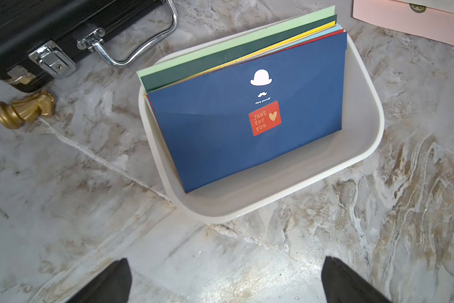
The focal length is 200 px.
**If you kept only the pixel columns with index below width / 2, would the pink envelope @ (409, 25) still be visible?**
no

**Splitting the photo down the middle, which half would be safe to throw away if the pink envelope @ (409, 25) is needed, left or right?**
left

